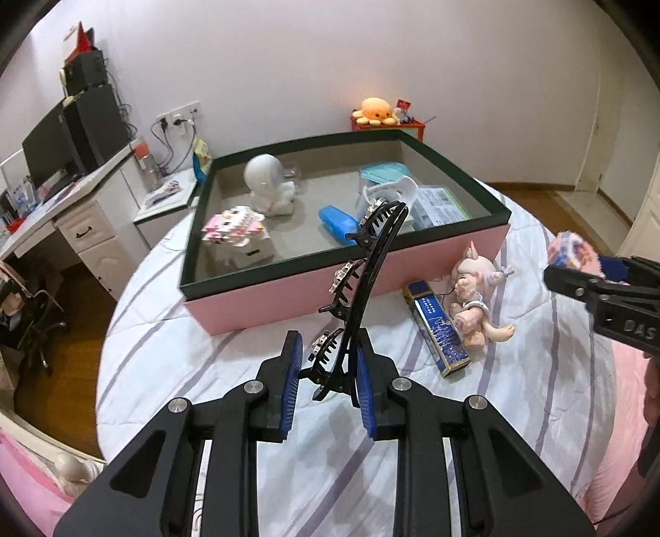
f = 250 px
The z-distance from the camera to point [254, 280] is 0.160 m.
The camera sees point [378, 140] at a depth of 0.334 m.
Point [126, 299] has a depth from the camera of 0.216 m.
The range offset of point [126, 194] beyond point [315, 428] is 0.695 m.
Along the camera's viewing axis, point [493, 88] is 1.008 m out.
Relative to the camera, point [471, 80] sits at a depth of 0.986 m.
